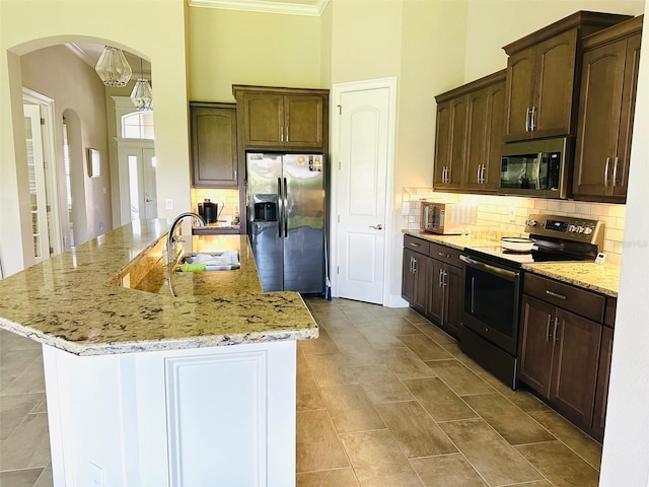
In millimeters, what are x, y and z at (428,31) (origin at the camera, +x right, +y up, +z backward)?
(1093, 2224, -4645)

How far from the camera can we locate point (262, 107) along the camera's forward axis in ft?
16.9

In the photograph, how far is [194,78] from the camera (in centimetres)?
543

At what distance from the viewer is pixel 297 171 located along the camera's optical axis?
16.8 ft

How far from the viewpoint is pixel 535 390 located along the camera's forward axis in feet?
9.28

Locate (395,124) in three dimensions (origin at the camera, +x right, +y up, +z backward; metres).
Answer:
(0.77, 1.28, -4.74)

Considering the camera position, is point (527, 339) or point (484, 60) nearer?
point (527, 339)

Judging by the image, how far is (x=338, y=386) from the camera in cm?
310

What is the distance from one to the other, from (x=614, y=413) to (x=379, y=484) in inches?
47.6

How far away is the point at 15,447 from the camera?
235cm

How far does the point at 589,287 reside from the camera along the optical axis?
2355 mm

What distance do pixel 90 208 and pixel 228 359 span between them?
7.35 metres

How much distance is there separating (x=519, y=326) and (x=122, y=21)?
15.1ft

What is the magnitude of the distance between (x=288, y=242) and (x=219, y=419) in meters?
4.01

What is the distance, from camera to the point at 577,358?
8.03ft

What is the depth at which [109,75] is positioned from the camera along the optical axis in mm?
4867

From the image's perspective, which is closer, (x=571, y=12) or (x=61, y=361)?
(x=61, y=361)

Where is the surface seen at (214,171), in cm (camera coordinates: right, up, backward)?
(-134, 87, -537)

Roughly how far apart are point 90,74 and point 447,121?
6.57m

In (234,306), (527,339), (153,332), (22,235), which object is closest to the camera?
(153,332)

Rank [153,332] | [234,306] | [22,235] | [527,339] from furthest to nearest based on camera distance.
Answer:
[22,235] → [527,339] → [234,306] → [153,332]

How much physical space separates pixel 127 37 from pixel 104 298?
13.4 feet

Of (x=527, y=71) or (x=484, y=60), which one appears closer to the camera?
(x=527, y=71)
